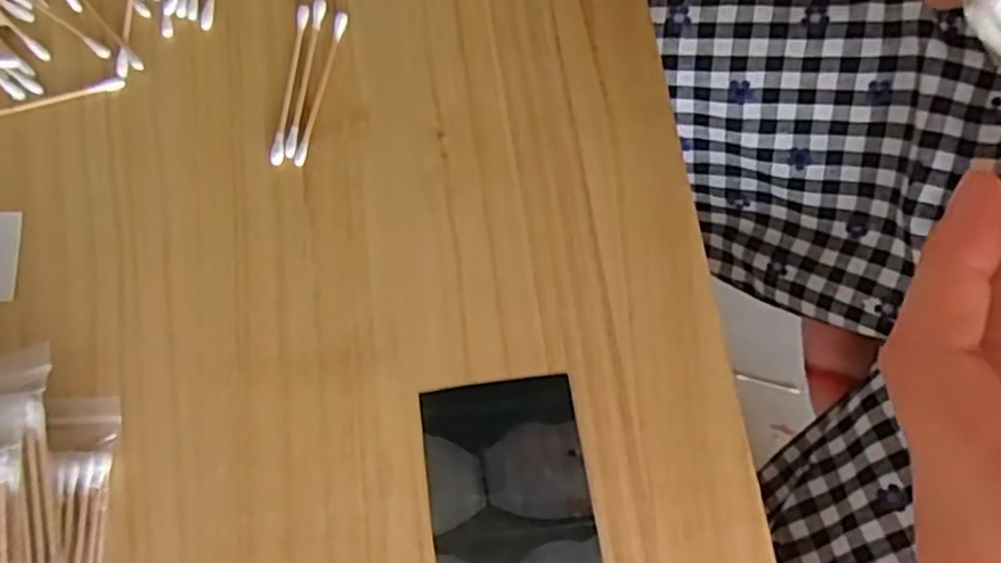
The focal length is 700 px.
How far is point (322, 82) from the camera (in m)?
0.300
